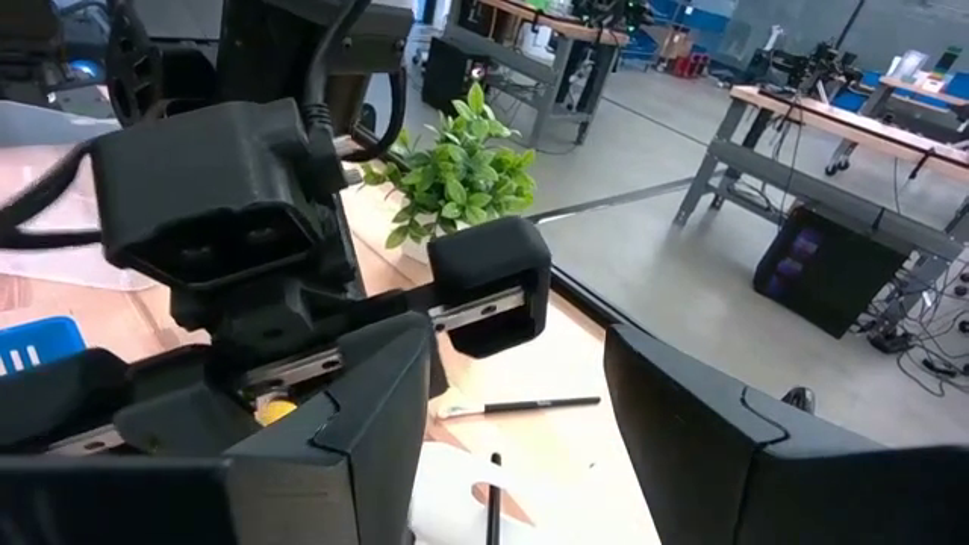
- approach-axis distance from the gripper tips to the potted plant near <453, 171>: 0.337 m.
